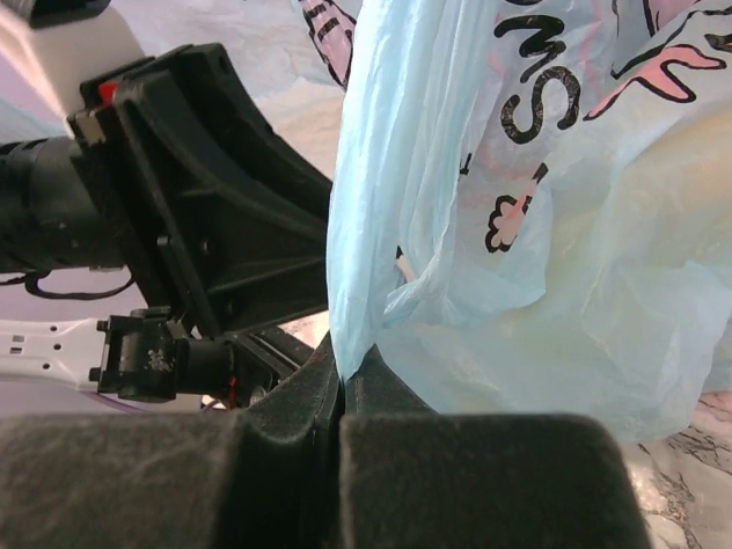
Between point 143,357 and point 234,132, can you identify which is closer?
point 234,132

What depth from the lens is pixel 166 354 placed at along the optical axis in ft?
1.520

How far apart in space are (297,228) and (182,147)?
0.156 feet

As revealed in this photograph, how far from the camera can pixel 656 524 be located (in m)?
0.219

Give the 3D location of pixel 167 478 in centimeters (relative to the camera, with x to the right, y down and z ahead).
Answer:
(-1.4, 1.4, 3.1)

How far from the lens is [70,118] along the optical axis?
140 millimetres

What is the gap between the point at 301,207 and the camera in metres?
0.197

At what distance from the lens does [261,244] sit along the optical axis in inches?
6.97

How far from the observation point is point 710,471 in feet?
0.685

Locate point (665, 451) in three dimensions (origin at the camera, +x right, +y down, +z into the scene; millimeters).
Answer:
(149, 88, 222)

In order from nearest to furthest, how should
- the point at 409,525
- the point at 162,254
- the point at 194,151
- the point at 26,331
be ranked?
the point at 409,525 → the point at 194,151 → the point at 162,254 → the point at 26,331

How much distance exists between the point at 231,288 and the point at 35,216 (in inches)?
3.07

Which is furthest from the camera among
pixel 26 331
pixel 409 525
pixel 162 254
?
pixel 26 331

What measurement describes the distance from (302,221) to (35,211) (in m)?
0.103

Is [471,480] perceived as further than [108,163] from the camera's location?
No

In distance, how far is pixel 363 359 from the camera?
0.361 feet

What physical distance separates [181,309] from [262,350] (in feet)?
1.010

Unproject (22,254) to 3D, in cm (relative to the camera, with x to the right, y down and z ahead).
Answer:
(-13.8, -0.8, 18.2)

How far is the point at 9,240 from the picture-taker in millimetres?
178

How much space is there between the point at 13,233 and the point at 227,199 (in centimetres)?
9.2

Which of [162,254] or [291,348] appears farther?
[291,348]

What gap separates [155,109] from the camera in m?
0.137

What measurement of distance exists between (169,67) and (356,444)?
179mm
